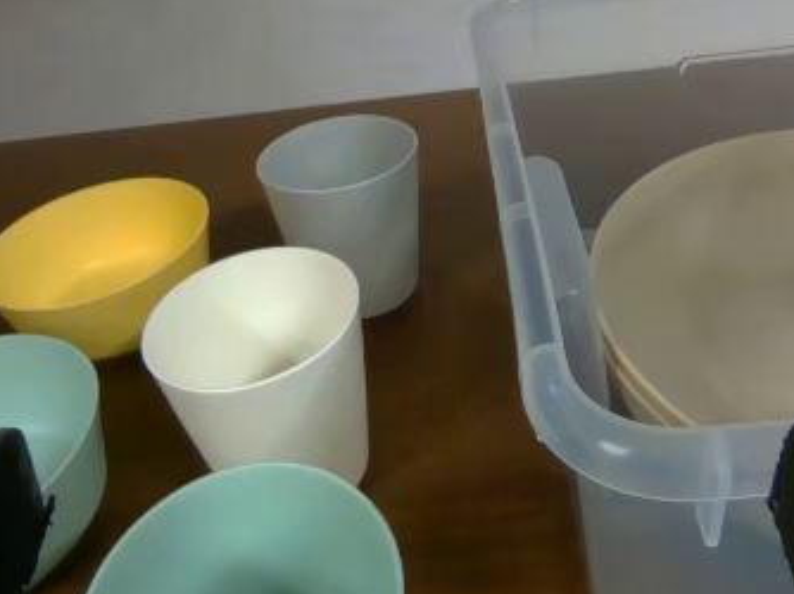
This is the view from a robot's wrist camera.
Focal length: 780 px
### If the yellow bowl seen at 77,272 were pushed a little toward the left edge of the frame, would it get farther from the centre?
yes

### Pushing it toward the image centre, which direction does the cream-white cup seen at 253,331 go: right or left?
right

### Would shoving the cream-white cup seen at 253,331 rightward bring it closer to the middle of the picture?
yes

